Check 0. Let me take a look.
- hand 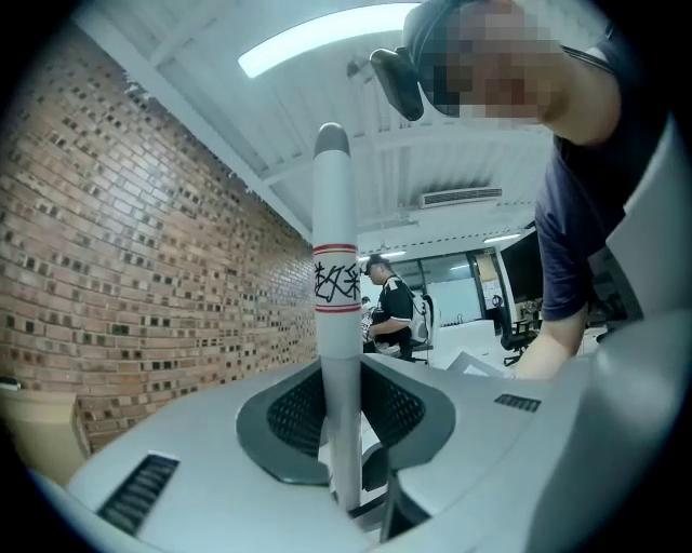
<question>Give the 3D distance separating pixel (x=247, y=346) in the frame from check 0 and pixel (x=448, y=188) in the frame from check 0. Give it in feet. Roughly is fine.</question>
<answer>11 ft</answer>
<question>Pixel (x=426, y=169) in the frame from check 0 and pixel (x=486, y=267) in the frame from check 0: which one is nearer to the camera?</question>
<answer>Pixel (x=426, y=169) in the frame from check 0</answer>
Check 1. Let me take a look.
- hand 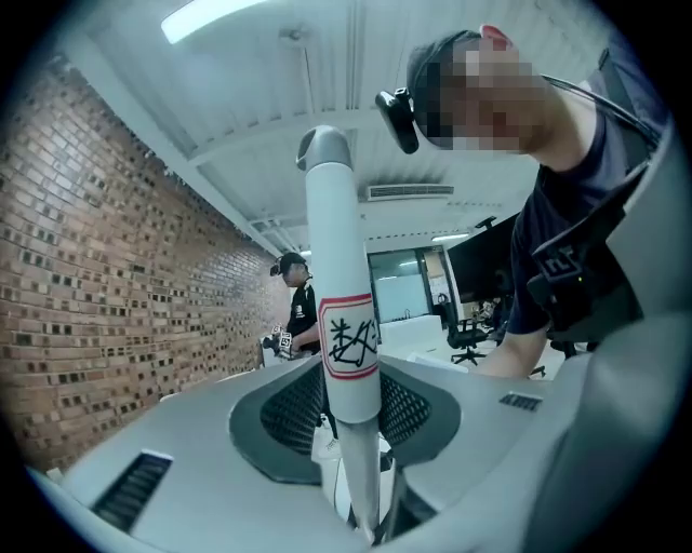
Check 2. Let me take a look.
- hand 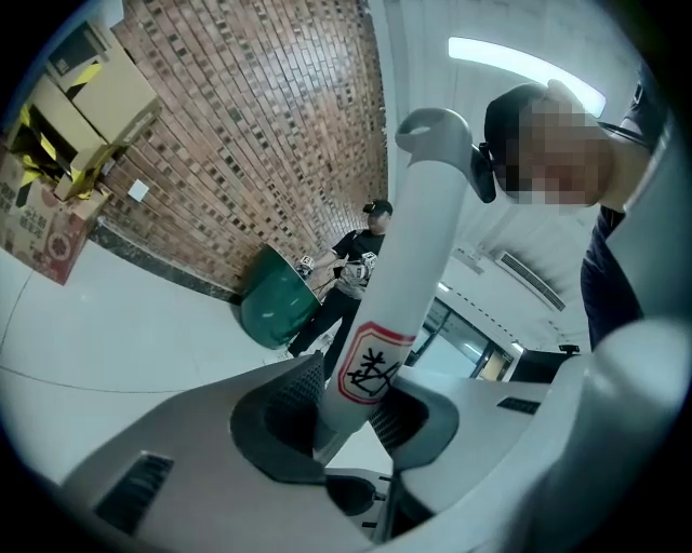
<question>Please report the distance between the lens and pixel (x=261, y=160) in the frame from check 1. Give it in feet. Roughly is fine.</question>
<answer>5 ft</answer>
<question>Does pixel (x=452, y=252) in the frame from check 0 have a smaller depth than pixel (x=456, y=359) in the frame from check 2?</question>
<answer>No</answer>
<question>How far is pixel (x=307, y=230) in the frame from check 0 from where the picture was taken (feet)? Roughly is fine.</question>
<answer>9 ft</answer>
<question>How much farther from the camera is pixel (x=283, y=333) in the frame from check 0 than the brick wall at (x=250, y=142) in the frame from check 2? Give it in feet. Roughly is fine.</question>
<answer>3 ft</answer>
